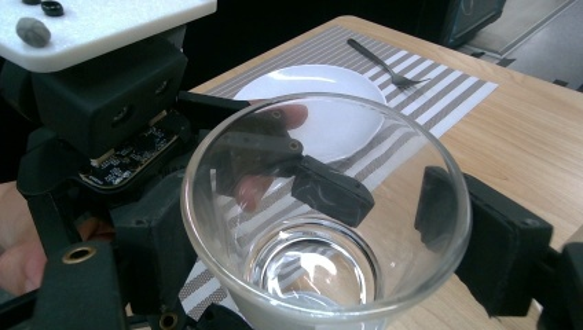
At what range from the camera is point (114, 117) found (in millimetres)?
93

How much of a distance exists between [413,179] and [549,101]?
1.288 ft

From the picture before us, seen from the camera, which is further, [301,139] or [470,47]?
[470,47]

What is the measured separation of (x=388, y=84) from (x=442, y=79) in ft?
0.24

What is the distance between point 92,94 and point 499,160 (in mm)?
355

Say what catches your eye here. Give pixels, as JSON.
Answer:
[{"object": "glass", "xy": [323, 206]}]

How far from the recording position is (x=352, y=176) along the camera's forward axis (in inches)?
4.25

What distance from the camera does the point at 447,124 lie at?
0.35m

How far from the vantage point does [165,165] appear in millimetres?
126

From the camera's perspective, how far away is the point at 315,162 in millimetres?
107

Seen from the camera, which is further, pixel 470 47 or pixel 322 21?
pixel 470 47

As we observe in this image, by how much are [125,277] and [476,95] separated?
0.43 metres

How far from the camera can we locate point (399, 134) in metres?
0.09

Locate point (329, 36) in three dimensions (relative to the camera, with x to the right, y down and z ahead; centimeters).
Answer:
(6.9, -22.9, 53.1)

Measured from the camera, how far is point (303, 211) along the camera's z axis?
12.6 centimetres

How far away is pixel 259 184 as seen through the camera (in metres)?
0.11

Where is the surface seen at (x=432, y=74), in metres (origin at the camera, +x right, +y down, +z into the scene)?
(0.200, -0.127, 0.420)

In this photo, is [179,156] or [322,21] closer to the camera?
[179,156]
